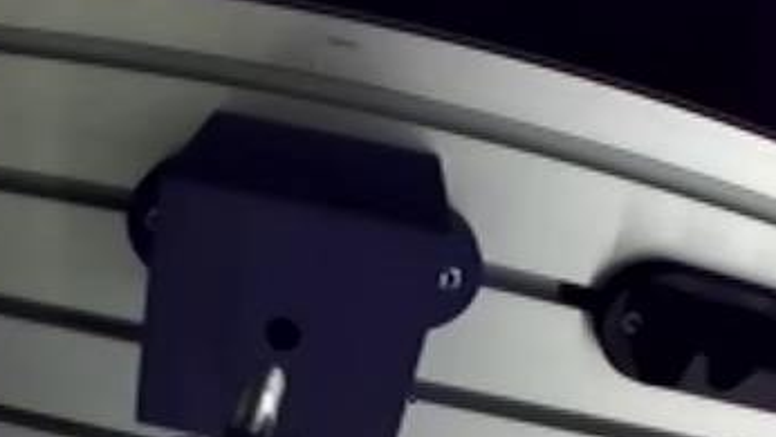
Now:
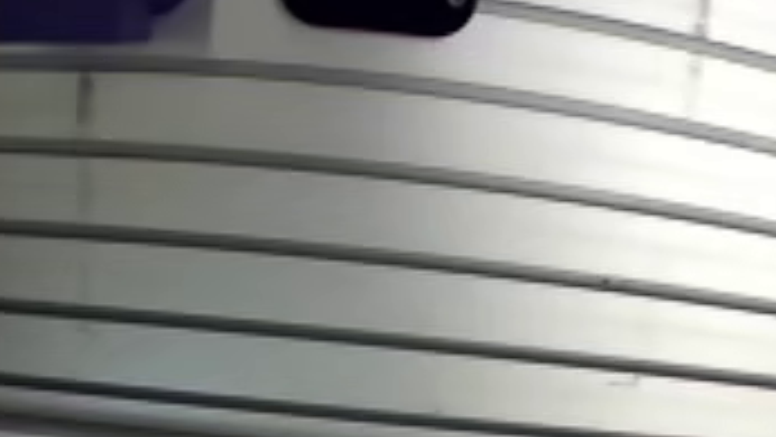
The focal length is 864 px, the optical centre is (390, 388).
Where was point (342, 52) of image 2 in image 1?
[652, 403]
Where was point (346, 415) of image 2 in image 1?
out of view
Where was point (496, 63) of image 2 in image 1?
out of view
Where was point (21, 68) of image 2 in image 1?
hidden
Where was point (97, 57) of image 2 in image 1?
hidden
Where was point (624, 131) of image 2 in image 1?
out of view
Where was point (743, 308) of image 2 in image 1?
out of view
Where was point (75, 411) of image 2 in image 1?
out of view
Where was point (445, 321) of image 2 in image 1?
out of view
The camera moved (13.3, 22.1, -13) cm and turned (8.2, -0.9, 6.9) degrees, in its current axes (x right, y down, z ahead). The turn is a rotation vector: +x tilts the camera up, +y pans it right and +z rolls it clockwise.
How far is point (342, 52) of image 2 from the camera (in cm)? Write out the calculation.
Same point in image 1: (652, 403)
Lens distortion: too large to triangulate
Depth by eye ≈ 44.3 cm
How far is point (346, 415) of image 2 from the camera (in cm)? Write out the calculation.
Same point in image 1: out of view, so can't triangulate
Depth by eye ≈ 53.2 cm
